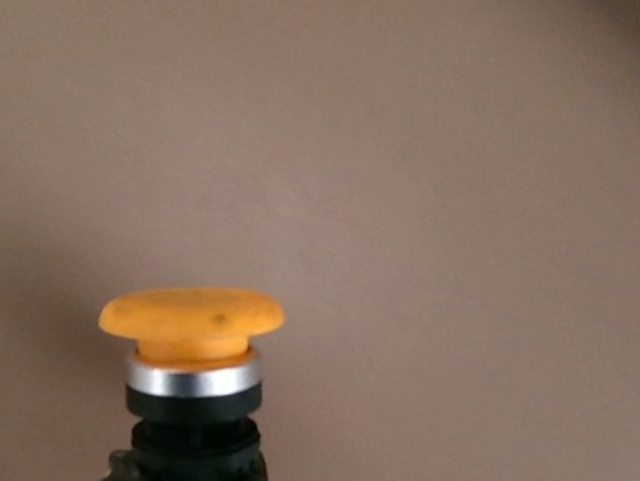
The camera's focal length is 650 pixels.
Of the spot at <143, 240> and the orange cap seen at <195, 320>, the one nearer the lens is the orange cap seen at <195, 320>.
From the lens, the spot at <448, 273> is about 42.6 centimetres away.
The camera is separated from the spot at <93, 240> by 38.3 centimetres.
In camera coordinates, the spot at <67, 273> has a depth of 38.0 centimetres.
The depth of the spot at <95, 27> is 38.3 centimetres.
